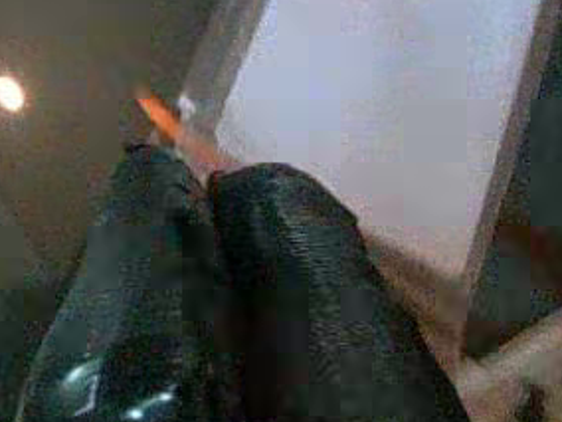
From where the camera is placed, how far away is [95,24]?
139 millimetres

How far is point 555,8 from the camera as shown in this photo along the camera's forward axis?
15.4cm

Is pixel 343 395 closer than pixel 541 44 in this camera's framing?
Yes

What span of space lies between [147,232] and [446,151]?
0.242ft

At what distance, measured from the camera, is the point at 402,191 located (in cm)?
12.8

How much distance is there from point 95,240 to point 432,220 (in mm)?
70

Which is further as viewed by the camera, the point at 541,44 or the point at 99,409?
the point at 541,44

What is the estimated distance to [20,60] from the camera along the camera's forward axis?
13.6 cm

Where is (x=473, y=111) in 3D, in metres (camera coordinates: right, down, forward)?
(0.031, -0.017, 0.138)

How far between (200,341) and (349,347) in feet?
0.039

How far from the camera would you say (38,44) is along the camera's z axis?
0.137 meters

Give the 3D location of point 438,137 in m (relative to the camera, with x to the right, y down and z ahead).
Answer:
(0.025, -0.012, 0.133)

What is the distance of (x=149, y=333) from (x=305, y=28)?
76 millimetres

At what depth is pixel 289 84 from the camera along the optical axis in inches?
4.87

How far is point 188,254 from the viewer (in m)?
0.070

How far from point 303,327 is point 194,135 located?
6.1 cm

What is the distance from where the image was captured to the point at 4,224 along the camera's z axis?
5.09 inches

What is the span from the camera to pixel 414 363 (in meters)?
0.067

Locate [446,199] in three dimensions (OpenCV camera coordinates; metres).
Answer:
(0.025, -0.002, 0.132)
